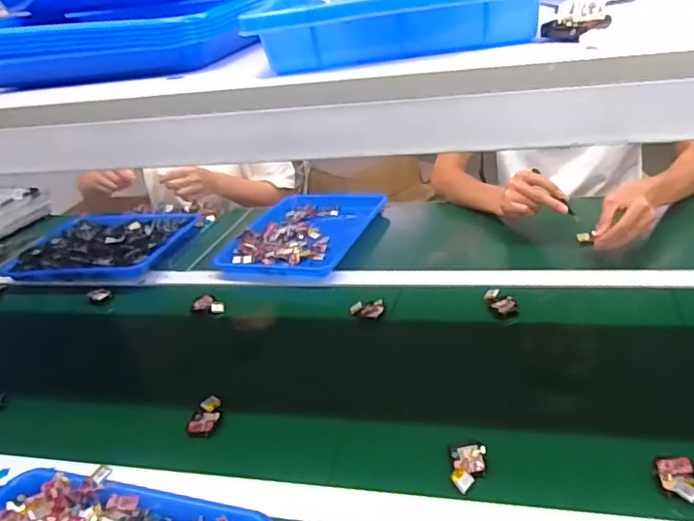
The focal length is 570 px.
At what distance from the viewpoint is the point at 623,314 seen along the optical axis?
2.621 ft

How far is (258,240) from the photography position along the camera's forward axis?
3.511 ft

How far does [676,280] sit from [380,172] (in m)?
1.929

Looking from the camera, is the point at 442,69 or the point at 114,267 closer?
the point at 442,69

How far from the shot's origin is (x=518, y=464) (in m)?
0.571

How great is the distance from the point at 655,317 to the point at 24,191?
1.320 meters

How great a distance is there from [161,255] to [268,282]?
22.8 cm

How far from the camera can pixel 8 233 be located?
4.246ft

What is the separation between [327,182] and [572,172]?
1661mm

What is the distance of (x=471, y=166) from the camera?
131.4cm

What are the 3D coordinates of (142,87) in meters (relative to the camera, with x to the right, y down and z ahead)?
(-0.162, -0.138, 0.468)

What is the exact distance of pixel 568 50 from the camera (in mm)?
345

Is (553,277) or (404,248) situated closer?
(553,277)

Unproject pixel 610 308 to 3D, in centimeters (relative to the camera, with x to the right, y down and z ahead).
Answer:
(38.9, 7.1, 80.8)

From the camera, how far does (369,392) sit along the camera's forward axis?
0.851m

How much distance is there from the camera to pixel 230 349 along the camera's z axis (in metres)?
1.556

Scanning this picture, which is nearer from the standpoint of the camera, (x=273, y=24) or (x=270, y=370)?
(x=273, y=24)

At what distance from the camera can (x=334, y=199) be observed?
1.213m

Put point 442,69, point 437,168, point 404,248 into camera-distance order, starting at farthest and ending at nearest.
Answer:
point 437,168, point 404,248, point 442,69

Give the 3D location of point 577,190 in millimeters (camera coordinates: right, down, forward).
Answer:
(455, -139, 1086)

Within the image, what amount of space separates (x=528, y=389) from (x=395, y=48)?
3.168ft

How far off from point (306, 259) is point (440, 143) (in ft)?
2.190

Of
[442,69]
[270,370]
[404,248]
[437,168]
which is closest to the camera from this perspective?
[442,69]
